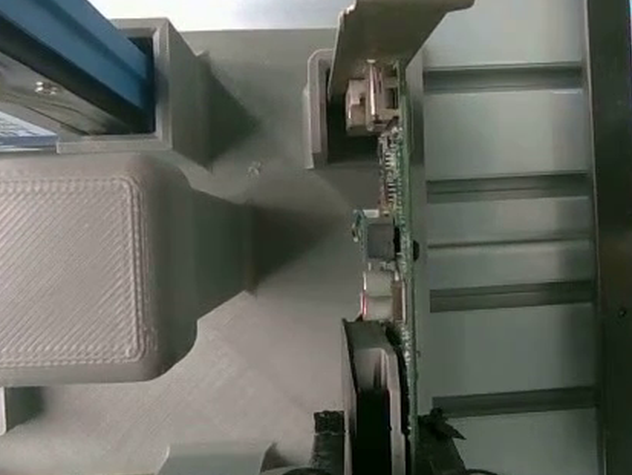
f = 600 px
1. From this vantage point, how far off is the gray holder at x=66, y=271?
7.4 centimeters
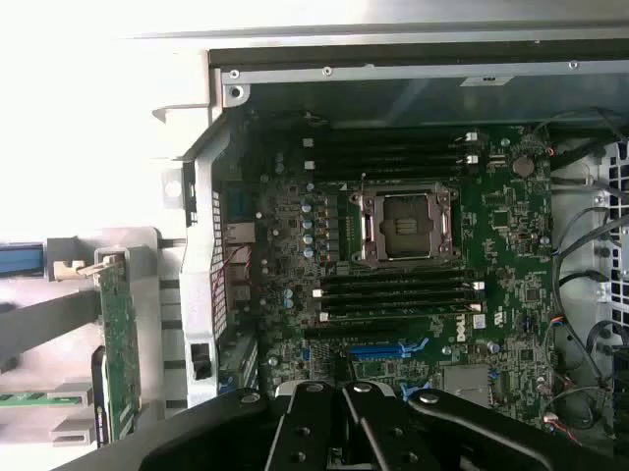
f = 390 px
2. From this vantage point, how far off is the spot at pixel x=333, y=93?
26.1 centimeters
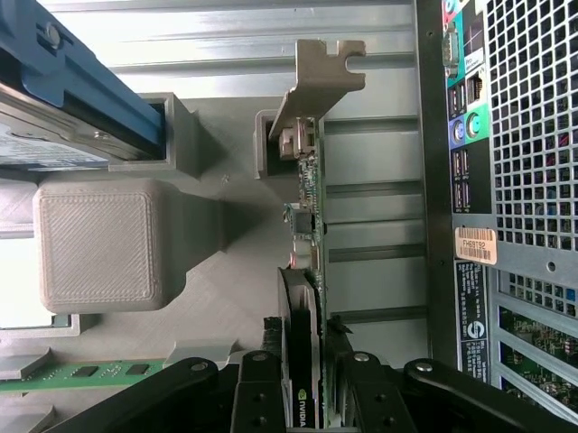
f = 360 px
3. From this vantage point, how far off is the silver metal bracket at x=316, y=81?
9.6 centimeters
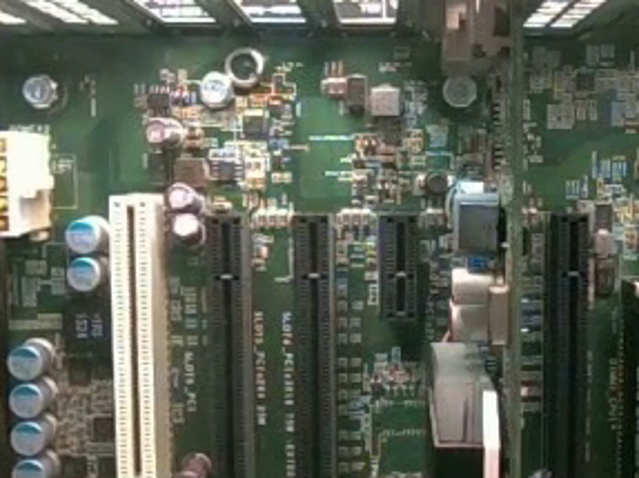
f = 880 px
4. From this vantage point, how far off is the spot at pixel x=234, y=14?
19.8 centimeters
